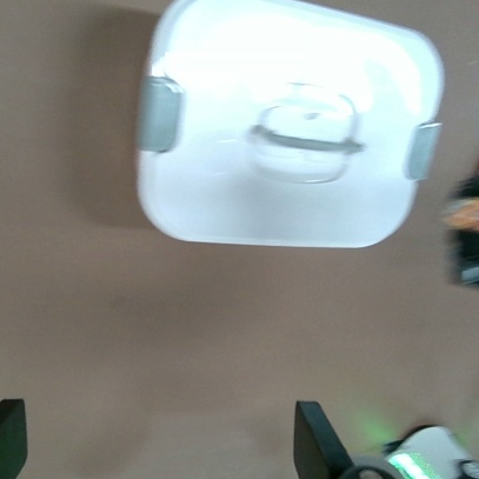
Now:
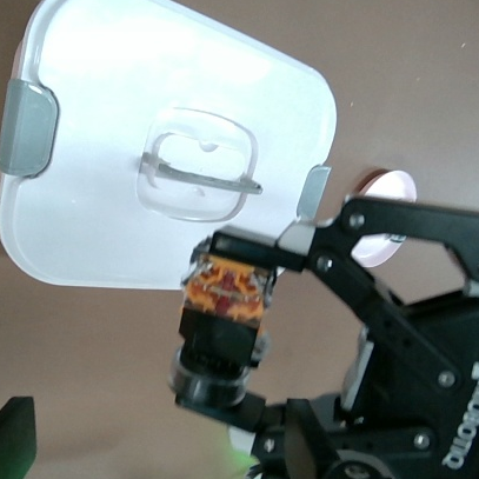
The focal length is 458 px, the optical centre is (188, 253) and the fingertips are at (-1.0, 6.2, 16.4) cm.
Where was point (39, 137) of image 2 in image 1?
[169, 119]
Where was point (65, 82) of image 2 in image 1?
[188, 76]
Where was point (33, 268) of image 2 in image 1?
[171, 228]
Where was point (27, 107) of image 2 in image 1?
[158, 97]
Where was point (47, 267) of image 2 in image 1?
[181, 226]
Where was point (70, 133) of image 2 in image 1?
[193, 115]
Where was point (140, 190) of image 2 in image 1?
[252, 158]
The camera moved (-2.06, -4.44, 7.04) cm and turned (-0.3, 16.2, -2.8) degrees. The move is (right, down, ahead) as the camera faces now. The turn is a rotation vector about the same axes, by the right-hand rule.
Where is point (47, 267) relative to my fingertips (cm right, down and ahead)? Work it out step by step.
Match in image 1: (181, 226)
Lens distortion: small
Without the rotation = (181, 226) rotated by (0.3, -16.2, 2.8) degrees = (49, 219)
Shift in y = 219 - 267 = -48 px
Pixels from centre = 219 - 253 = -34 px
Depth = (focal length × move down - pixels from centre × move ahead) / shift = (458 × (-4.44) - (-34) × 7.04) / (-48) = (-2033.52 - (-239.36)) / (-48) = -1794.16 / (-48) = 37.4 cm
Right of the camera = (x - centre x) × depth / focal length = (47 - 188) × 37.4 / 458 = -11.5 cm
Down from the camera = (y - centre y) × depth / focal length = (267 - 253) × 37.4 / 458 = 1.1 cm
From the fingertips = (right, down, depth) - fingertips = (-11.5, 1.1, 37.4) - (-1.0, 6.2, 16.4) = (-10.5, -5.1, 21.0) cm
Is that point where the fingertips would close? no
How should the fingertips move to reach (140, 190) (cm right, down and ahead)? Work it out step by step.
Match in image 1: (252, 158)
Lens distortion: small
Without the rotation = (252, 158) rotated by (0.3, -16.2, 2.8) degrees = (126, 156)
Shift in y = 156 - 190 = -34 px
Pixels from centre = 156 - 253 = -97 px
Depth = (focal length × move down - pixels from centre × move ahead) / shift = (458 × (-4.44) - (-97) × 7.04) / (-34) = (-2033.52 - (-682.88)) / (-34) = -1350.64 / (-34) = 39.7 cm
Right of the camera = (x - centre x) × depth / focal length = (140 - 188) × 39.7 / 458 = -4.2 cm
Down from the camera = (y - centre y) × depth / focal length = (190 - 253) × 39.7 / 458 = -5.5 cm
From the fingertips = (right, down, depth) - fingertips = (-4.2, -5.5, 39.7) - (-1.0, 6.2, 16.4) = (-3.2, -11.7, 23.3) cm
Is that point where the fingertips would close? no
